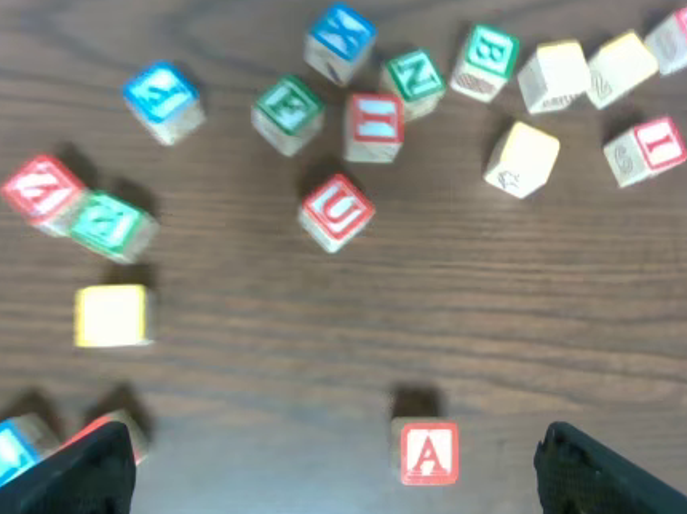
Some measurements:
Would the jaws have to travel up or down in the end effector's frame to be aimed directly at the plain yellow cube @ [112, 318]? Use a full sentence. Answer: In the gripper's own frame, pointing straight at the plain yellow cube @ [112, 318] requires the gripper to move down.
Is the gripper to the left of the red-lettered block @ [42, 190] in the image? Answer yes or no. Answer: No.
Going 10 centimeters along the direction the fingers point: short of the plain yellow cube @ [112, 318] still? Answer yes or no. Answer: Yes.
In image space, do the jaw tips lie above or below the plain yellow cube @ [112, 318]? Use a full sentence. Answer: The jaw tips appear below the plain yellow cube @ [112, 318] in the photo.
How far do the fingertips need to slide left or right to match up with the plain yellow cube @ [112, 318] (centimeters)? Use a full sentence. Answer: The side-to-side move that centers the gripper on the plain yellow cube @ [112, 318] is 11.2 centimeters to the left.
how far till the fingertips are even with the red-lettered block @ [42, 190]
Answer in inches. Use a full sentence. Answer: The approach depth from the fingertips to the red-lettered block @ [42, 190] is about 7.6 inches.
